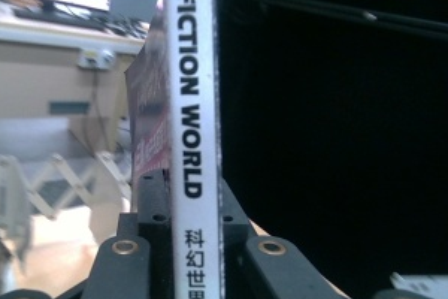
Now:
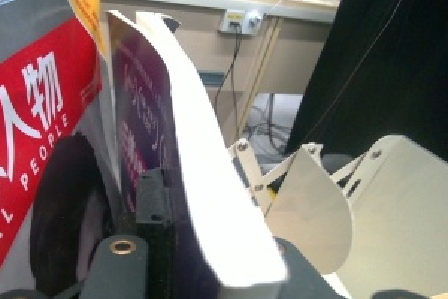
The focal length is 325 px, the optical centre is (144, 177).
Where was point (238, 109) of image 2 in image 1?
[106, 133]
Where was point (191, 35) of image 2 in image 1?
[54, 70]
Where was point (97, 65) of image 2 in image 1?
out of view
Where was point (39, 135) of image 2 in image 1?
out of view
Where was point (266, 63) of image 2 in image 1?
[124, 92]
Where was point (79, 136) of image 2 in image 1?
out of view
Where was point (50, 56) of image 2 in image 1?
out of view
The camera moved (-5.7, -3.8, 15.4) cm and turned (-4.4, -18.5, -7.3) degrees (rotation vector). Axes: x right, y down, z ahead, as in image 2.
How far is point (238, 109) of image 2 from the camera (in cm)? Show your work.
Match in image 1: (106, 133)
Lens distortion: small
Without the rotation = (106, 133) rotated by (4.4, 18.5, 7.3) degrees = (220, 108)
Disparity in x = 220 - 238 = -18 px
Pixels from centre = 220 - 144 = 76 px
Depth = (focal length * move right - pixels from centre * move ahead) / disparity = (325 * (-5.7) - 76 * 15.4) / (-18) = (-1852.5 - 1170.4) / (-18) = -3022.9 / (-18) = 167.9 cm
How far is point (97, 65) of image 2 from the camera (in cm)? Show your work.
Match in image 1: out of view, so can't triangulate
Estimated depth: about 19.7 cm
